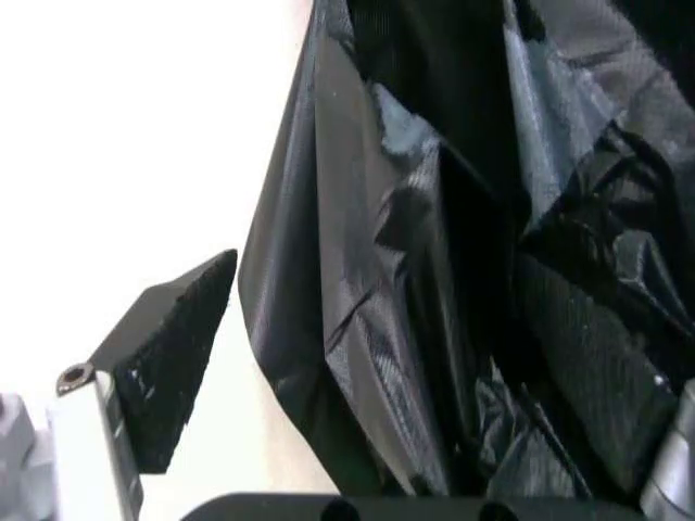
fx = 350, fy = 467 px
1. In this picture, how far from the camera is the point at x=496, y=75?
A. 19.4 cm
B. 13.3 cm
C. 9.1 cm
B
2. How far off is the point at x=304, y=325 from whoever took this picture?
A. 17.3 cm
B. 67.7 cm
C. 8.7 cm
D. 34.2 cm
A
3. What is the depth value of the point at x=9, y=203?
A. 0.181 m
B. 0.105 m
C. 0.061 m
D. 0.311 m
A
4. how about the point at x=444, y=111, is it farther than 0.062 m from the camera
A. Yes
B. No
A
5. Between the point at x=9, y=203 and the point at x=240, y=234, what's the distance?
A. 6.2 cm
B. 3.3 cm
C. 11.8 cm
C
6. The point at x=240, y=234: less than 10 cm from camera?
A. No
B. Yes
A
